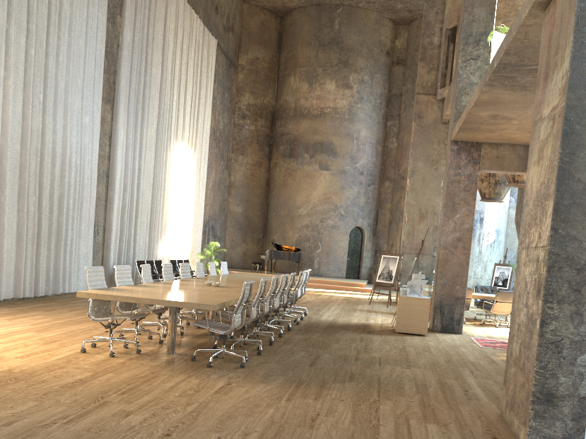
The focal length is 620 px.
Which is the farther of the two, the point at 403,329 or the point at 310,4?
the point at 310,4

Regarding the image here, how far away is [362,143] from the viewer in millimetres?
26850

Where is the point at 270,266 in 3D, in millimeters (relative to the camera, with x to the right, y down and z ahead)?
(-921, 1912, 25364)

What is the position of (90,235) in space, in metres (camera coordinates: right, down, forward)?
(-4.64, 0.37, 14.46)

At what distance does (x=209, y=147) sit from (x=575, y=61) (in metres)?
19.9

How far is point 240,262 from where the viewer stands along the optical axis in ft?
90.0

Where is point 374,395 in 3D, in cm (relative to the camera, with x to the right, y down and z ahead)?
(85, 182, 626)

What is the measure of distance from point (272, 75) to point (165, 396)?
79.6 feet

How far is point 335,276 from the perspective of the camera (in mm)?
26310

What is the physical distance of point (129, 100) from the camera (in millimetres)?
16323

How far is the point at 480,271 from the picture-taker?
84.2 ft

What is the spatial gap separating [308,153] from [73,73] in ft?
46.4

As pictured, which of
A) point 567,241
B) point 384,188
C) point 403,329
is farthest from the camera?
point 384,188

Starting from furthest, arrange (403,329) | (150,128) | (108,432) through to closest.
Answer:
1. (150,128)
2. (403,329)
3. (108,432)

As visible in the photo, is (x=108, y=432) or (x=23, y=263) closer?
(x=108, y=432)

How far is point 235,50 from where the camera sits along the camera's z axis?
26792 millimetres

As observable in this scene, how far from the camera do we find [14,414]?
4680 millimetres

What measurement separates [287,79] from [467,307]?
16078 millimetres

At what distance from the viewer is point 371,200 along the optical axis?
27.3 m

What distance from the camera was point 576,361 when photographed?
4757 millimetres

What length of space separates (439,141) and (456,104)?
6987 mm

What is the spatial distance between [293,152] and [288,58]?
13.5 ft
